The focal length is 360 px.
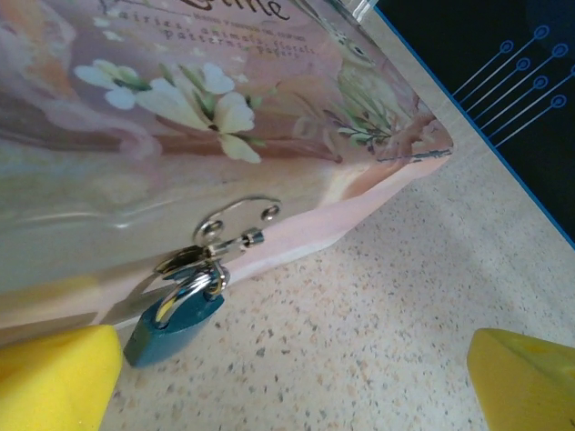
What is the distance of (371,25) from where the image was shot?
52.5 centimetres

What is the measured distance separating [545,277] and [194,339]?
0.365 metres

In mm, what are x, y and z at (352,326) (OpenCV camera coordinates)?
(33, 57, 180)

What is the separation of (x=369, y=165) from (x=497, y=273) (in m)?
0.257

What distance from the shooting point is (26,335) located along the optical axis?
0.082 m

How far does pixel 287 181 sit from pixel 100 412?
0.073 metres

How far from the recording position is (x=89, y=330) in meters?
0.084

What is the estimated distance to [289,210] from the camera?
96 mm

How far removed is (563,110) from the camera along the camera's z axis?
48.7 centimetres

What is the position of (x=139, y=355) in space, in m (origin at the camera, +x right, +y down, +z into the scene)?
(-0.044, 0.042, 0.105)

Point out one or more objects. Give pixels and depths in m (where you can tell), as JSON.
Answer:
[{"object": "clasp", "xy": [235, 225]}, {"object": "padlock", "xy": [175, 324], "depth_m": 0.098}]

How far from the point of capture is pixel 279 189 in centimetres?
8.3

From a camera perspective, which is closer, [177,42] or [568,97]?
[177,42]

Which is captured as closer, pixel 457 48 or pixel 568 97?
pixel 568 97

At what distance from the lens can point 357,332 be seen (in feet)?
0.587

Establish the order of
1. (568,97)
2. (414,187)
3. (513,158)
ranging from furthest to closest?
1. (513,158)
2. (568,97)
3. (414,187)

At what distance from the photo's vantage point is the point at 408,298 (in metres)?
0.216

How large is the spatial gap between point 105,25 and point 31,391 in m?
0.075
